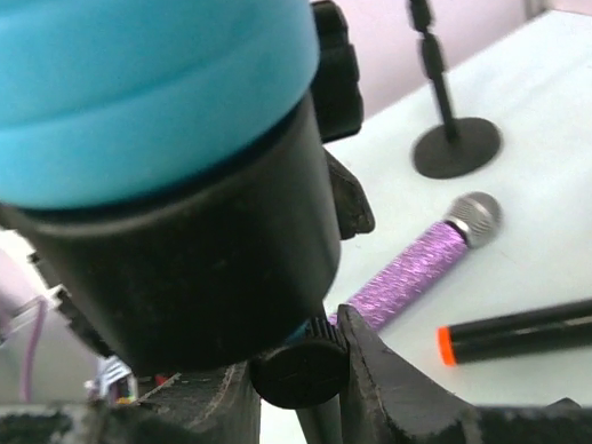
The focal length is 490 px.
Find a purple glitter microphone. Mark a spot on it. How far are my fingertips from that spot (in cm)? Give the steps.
Where the fingertips would meet: at (303, 316), depth ≈ 14.9 cm
Purple glitter microphone: at (466, 228), depth ≈ 47.2 cm
Forward = object depth − fingertip depth = 47.2 − 14.9 = 32.3 cm
Right of the fingertips ≈ 15.6 cm
Down from the fingertips ≈ -4.7 cm
Distance = √(forward² + right² + down²) = √(32.3² + 15.6² + (-4.7)²) = 36.2 cm
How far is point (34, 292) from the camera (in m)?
0.787
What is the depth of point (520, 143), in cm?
58.5
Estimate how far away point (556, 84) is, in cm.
64.3
